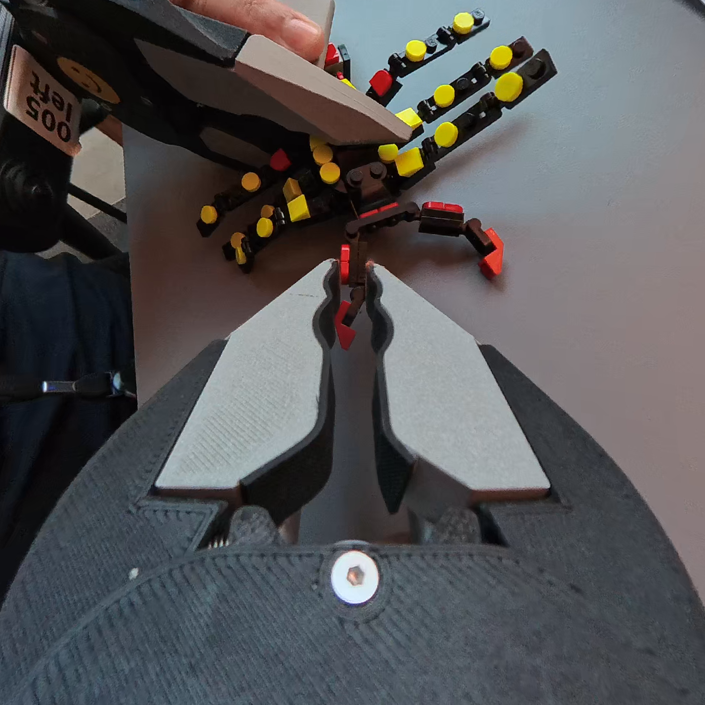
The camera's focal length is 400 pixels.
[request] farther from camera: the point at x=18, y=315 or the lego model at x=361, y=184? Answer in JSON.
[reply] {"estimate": "point at x=18, y=315"}
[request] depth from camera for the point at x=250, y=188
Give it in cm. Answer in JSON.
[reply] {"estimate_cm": 16.2}
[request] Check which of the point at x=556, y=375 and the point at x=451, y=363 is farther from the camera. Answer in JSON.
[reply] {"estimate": "point at x=556, y=375"}
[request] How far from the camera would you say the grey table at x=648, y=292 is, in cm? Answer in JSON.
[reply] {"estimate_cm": 13.2}
